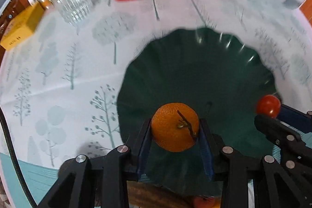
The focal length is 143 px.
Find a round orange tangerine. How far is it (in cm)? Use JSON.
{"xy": [174, 130], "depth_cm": 9.7}
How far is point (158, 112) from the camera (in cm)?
10.8
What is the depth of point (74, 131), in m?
0.17
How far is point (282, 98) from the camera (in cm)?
21.3
